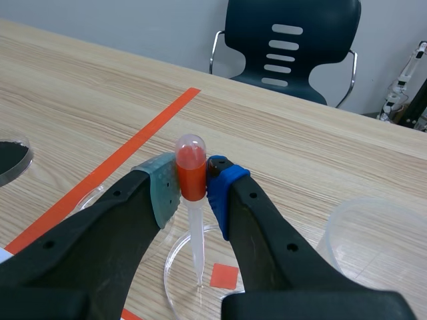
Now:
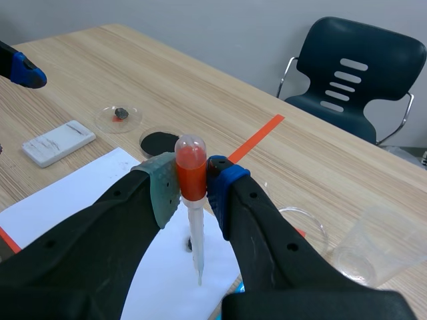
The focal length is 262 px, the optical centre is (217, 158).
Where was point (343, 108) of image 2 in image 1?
[287, 81]
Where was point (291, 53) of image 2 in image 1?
[216, 28]
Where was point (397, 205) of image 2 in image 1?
[376, 182]
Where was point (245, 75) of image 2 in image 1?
[172, 63]
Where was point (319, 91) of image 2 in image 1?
[257, 67]
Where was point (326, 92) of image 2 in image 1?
[265, 67]
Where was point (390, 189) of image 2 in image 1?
[361, 159]
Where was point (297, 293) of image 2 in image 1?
on the gripper
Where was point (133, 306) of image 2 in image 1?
out of view
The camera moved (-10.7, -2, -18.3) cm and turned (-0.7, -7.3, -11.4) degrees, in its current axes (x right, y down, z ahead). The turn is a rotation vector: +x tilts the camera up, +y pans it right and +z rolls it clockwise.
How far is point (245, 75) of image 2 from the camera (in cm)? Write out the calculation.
Match in image 1: (172, 63)
Lens distortion: small
With the camera's turn undone = (172, 63) rotated by (0.7, 7.3, 11.4) degrees = (225, 57)
Shift in x = 225 - 245 = -20 px
Pixels from centre = 225 - 217 = 8 px
Depth = (focal length * move right - pixels from centre * move ahead) / shift = (262 * (-10.7) - 8 * (-18.3)) / (-20) = (-2803.4 - (-146.4)) / (-20) = -2657 / (-20) = 132.8 cm
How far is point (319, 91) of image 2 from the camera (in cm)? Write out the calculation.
Match in image 1: (257, 67)
Lens distortion: small
With the camera's turn undone = (257, 67) rotated by (0.7, 7.3, 11.4) degrees = (310, 74)
Shift in y = 74 - 91 = -17 px
Pixels from centre = 74 - 158 = -84 px
Depth = (focal length * move down - pixels from centre * move ahead) / shift = (262 * (-2) - (-84) * (-18.3)) / (-17) = (-524 - 1537.2) / (-17) = -2061.2 / (-17) = 121.2 cm
